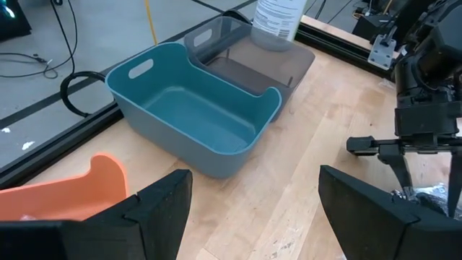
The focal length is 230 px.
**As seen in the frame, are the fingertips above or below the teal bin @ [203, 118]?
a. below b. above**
a

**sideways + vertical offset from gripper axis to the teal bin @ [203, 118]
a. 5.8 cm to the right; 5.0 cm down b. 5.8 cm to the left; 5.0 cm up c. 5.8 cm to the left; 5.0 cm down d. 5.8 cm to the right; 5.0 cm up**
c

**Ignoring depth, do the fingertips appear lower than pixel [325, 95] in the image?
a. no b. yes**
b

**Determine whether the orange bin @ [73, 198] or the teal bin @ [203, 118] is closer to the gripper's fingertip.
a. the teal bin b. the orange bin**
b

